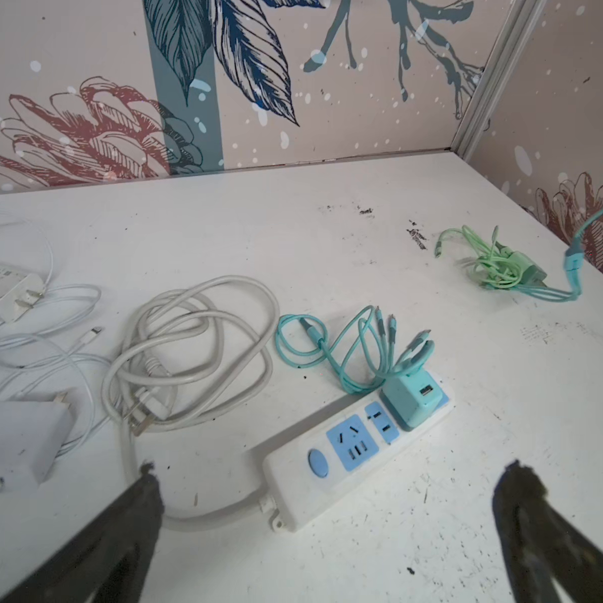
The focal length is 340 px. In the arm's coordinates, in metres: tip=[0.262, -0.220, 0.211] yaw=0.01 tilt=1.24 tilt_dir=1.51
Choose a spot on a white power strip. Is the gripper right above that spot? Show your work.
White power strip: pixel (328, 459)
Going straight down, the gripper lands at: (268, 585)
Error right in the image ≈ 0.039 m
Error up in the image ≈ 0.070 m
Image right, in the arm's axes = (cos(yaw), sin(yaw)) = (cos(0.01), sin(0.01)) = (1.000, 0.010)
Image up, in the arm's axes = (-sin(yaw), cos(yaw)) = (-0.010, 1.000)
Move = error right * image right + error up * image up = 0.039 * (1.000, 0.010) + 0.070 * (-0.010, 1.000) = (0.038, 0.070) m
New position = tip + move = (0.262, -0.220) + (0.038, 0.070) = (0.300, -0.150) m
Length of the move = sqrt(0.038^2 + 0.070^2) = 0.080 m
Lined up (within 0.02 m)? 0.080 >= 0.02, so no
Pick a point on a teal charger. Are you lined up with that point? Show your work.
Teal charger: pixel (412, 392)
Going straight down, the gripper lands at: (268, 585)
Error right in the image ≈ 0.098 m
Error up in the image ≈ 0.104 m
Image right, in the arm's axes = (cos(yaw), sin(yaw)) = (cos(0.01), sin(0.01)) = (1.000, 0.010)
Image up, in the arm's axes = (-sin(yaw), cos(yaw)) = (-0.010, 1.000)
Move = error right * image right + error up * image up = 0.098 * (1.000, 0.010) + 0.104 * (-0.010, 1.000) = (0.097, 0.105) m
New position = tip + move = (0.262, -0.220) + (0.097, 0.105) = (0.359, -0.115) m
Length of the move = sqrt(0.097^2 + 0.105^2) = 0.143 m
Lined up (within 0.02 m)? 0.143 >= 0.02, so no
